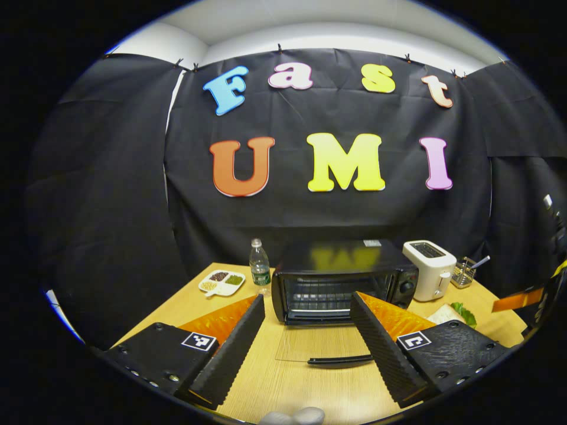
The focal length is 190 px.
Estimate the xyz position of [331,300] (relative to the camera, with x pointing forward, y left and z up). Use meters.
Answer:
(0.429, -0.117, -0.259)

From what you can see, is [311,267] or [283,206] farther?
[283,206]

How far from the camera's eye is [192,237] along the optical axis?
33.11 inches

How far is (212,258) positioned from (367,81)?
4.041ft

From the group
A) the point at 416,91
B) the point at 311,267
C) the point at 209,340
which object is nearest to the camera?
the point at 209,340

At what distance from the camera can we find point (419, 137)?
62.3 cm

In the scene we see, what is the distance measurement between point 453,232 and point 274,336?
35.43 inches

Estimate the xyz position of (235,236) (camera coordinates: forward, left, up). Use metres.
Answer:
(0.805, 0.214, -0.120)

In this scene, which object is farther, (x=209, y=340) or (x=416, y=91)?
(x=416, y=91)

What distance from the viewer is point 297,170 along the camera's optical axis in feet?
2.404

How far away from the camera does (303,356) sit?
0.283 m

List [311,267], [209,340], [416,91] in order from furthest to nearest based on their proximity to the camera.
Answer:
[416,91] → [311,267] → [209,340]

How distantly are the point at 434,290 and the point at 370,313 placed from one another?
45.6cm

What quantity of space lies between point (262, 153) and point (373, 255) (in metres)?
0.606

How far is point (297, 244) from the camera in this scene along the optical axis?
511mm

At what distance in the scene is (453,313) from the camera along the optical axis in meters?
0.261

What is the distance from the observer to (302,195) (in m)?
0.739

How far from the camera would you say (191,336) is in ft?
0.221

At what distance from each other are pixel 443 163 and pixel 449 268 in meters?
0.585

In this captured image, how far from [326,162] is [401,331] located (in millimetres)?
721

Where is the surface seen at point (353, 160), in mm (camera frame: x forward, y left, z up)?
(695, -276, 242)

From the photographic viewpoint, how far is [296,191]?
2.432 feet

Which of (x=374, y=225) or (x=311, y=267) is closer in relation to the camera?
(x=311, y=267)
